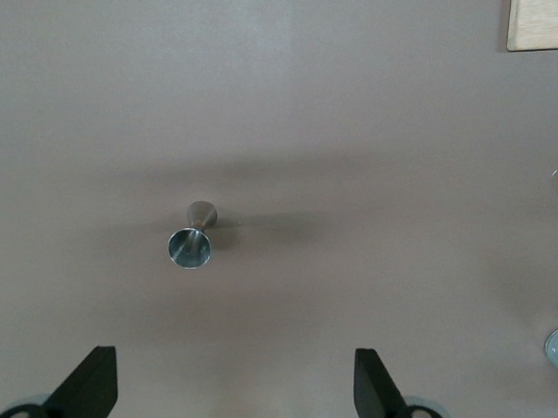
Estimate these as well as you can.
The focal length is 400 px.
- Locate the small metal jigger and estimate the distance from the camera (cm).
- x=192, y=239, 44.9 cm
